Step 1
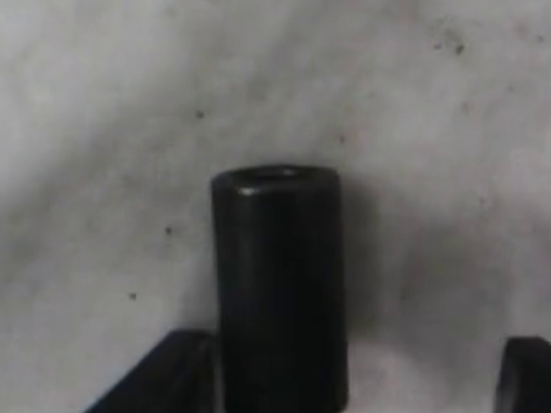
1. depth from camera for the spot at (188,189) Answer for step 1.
approximately 4.6 inches
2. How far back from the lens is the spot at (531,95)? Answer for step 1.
approximately 4.6 inches
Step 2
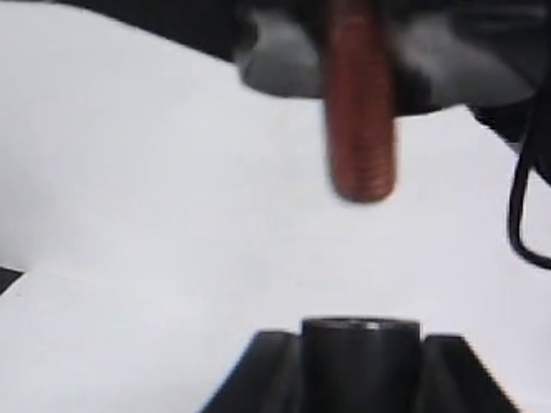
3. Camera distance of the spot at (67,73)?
approximately 27.5 inches
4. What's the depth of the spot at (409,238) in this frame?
approximately 28.1 inches
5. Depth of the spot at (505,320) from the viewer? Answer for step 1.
approximately 4.9 inches
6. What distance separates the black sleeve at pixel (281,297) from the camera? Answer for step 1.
approximately 4.2 inches
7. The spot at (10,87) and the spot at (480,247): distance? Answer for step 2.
approximately 16.7 inches
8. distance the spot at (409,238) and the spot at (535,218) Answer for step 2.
approximately 4.3 inches
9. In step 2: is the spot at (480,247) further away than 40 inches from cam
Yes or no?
no
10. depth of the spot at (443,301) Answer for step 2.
approximately 29.1 inches
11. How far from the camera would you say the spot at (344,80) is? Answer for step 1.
approximately 4.5 inches
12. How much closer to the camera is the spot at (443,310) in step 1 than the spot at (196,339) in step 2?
25.0 inches
